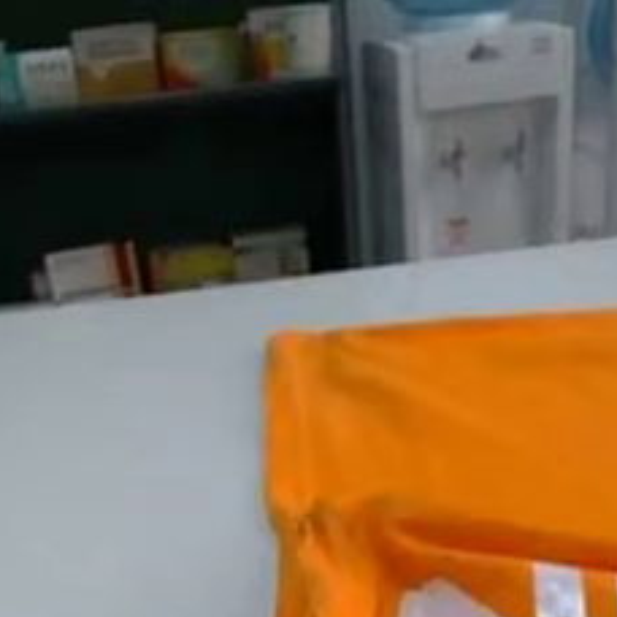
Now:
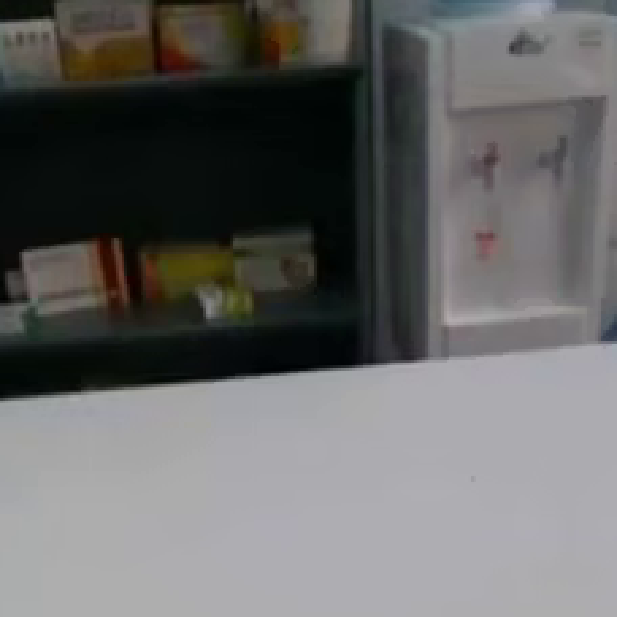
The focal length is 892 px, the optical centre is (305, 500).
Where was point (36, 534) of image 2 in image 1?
[88, 371]
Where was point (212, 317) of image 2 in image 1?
hidden
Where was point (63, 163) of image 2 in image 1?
[80, 175]
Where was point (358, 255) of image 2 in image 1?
[348, 249]
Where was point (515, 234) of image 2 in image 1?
[484, 220]
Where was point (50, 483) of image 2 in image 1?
[95, 347]
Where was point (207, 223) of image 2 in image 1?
[210, 225]
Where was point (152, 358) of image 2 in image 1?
hidden
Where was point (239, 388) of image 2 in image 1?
[227, 292]
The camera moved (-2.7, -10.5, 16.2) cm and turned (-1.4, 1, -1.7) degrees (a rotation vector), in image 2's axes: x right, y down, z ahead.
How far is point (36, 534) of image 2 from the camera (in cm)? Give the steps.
In image 1: (88, 371)
Lens distortion: small
Corrected for the turn = (88, 371) rotated by (1.4, -1, 1.7) degrees = (75, 341)
Shift in y = 341 - 534 = -193 px
Pixels from centre = 341 - 500 = -159 px
Depth = (focal length * move down - pixels from centre * move ahead) / shift = (892 * (-10.5) - (-159) * 16.2) / (-193) = (-9366 - (-2575.8)) / (-193) = -6790.2 / (-193) = 35.2 cm
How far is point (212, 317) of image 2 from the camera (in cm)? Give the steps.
In image 1: hidden, so can't triangulate
Depth by eye ~ 150.3 cm
